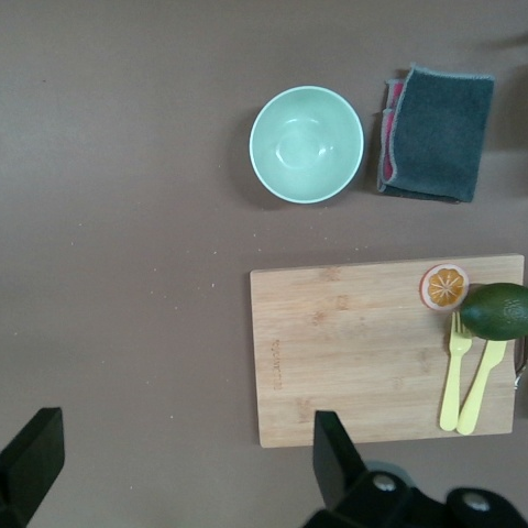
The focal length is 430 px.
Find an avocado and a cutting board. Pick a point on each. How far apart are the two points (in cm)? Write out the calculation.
Avocado: at (502, 310), depth ≈ 45.7 cm
Cutting board: at (351, 345), depth ≈ 52.8 cm
Difference across the image ≈ 15.1 cm
Depth difference = 52.8 − 45.7 = 7.1 cm
Distance = √(difference across the image² + depth difference²) = √(15.1² + 7.1²) = 16.7 cm
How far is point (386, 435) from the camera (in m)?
0.553
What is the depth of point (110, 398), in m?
0.566
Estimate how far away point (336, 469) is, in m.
0.119
